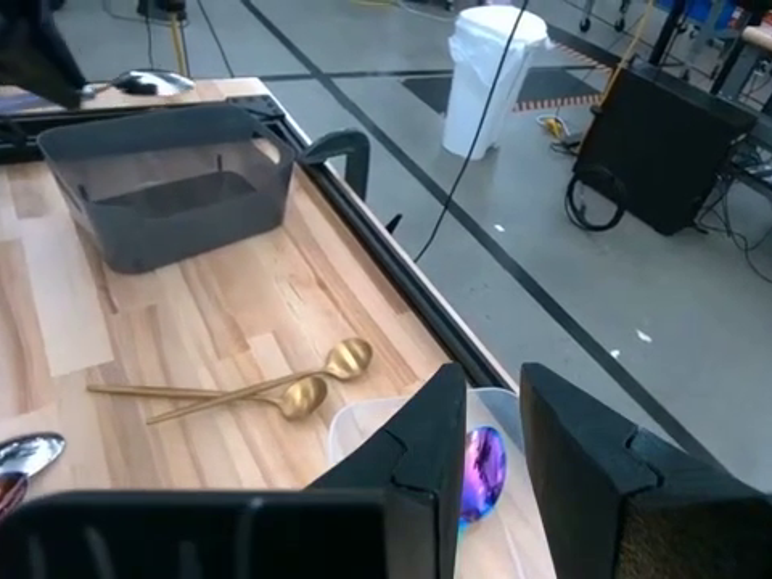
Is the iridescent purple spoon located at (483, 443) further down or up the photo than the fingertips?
down
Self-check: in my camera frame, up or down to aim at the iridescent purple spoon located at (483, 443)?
down
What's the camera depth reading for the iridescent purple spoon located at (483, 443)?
approximately 0.373 metres
